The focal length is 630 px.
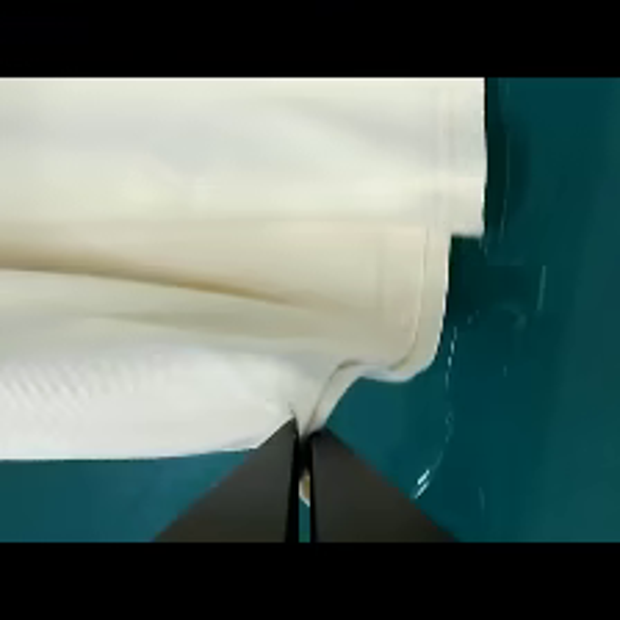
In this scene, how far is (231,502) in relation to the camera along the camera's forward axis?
0.117 metres

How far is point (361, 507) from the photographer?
0.385ft

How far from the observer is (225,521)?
11.0cm

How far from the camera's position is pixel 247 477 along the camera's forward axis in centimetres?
12.9

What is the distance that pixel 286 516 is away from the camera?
0.370 feet

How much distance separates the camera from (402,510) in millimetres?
117
